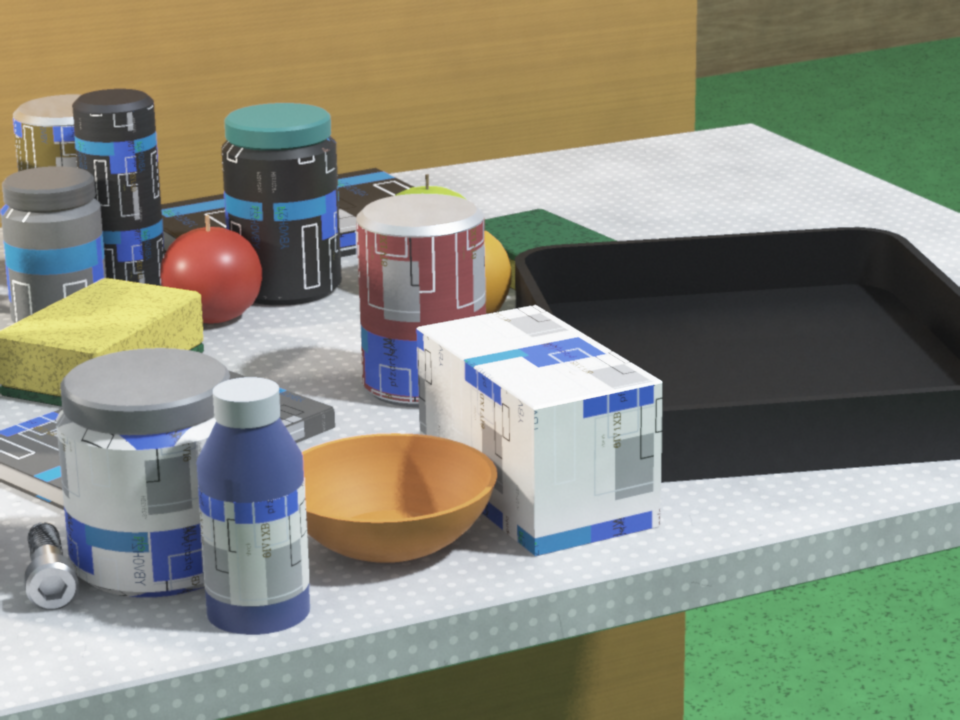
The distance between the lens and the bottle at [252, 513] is 3.3 ft.
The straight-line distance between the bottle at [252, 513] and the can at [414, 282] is 0.9 ft.
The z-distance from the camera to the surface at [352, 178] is 5.5 ft.
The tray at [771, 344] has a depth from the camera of 4.5 ft.
